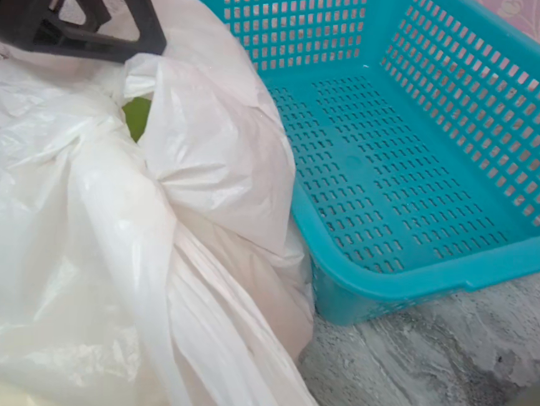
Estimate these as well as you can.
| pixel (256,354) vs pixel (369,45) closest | pixel (256,354) |
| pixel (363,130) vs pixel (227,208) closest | pixel (227,208) |
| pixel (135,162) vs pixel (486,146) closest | pixel (135,162) |
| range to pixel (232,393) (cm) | 12.9 |
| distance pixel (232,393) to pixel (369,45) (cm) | 45.9 |
